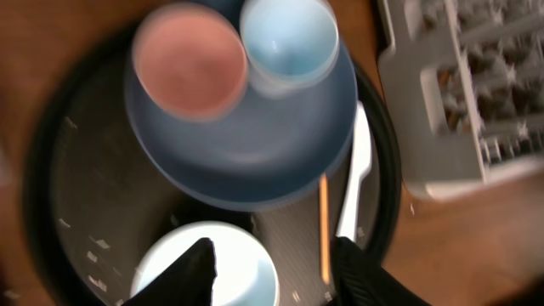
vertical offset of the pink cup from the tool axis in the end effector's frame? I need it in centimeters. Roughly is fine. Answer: Moving 4cm up aligns it.
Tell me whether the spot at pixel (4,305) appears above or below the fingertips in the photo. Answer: The spot at pixel (4,305) appears below the fingertips in the photo.
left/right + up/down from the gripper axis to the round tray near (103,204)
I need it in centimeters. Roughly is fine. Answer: It's 16cm left and 9cm down.
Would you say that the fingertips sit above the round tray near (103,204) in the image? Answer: No.
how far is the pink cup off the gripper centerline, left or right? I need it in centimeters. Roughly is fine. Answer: About 6cm left, I think.
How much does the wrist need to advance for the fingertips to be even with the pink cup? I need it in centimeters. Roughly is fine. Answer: That'd be 14cm.
